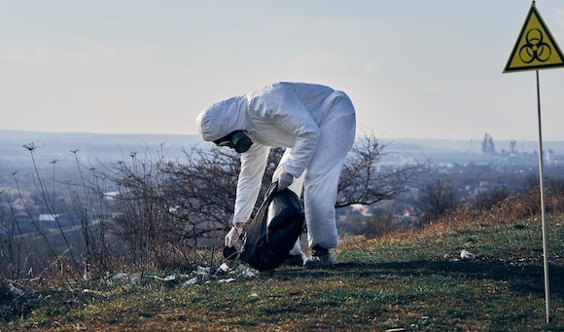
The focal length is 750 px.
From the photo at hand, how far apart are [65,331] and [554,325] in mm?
3787

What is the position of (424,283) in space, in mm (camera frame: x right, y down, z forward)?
(1374, 1135, 7199)

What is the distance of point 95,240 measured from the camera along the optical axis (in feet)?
30.8

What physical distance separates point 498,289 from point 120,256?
197 inches

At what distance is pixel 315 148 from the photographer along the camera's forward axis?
818 centimetres

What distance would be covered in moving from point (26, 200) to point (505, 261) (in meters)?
6.80

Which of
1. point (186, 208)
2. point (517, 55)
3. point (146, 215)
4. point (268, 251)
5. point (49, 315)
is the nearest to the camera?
point (517, 55)

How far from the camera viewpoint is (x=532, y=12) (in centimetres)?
561

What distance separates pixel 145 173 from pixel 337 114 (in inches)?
145

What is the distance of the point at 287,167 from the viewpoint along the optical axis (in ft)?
26.1

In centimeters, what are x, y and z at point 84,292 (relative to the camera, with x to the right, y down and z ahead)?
(-201, 128, 760)

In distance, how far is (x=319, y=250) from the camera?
8543 millimetres

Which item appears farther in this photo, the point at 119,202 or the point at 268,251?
the point at 119,202

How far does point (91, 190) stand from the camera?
10469 mm

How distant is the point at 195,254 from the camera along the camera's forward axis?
958 cm

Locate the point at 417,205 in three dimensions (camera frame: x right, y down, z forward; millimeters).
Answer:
(5783, 1700, 31793)

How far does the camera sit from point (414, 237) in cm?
1201

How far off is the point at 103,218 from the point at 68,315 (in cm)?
352

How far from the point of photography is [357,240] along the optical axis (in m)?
13.3

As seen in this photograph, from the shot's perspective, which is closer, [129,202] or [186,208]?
[129,202]

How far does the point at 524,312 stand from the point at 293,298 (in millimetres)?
1971

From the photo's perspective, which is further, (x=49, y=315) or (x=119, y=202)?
(x=119, y=202)

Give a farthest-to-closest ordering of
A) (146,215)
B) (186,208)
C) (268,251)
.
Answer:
(186,208), (146,215), (268,251)
